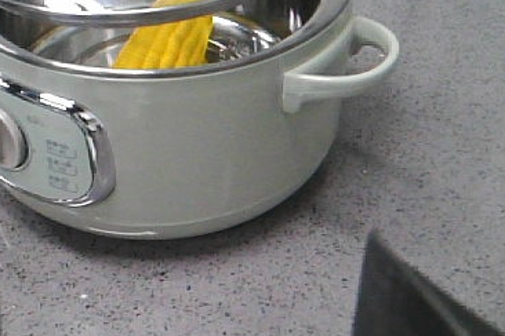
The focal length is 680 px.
Q: How far must you still advance to be level with the corn at (166, 44) in inches? Number only.
A: 12.6
Q: Is the pot at (186, 150) less than 22 inches from where the fingers end?
A: yes
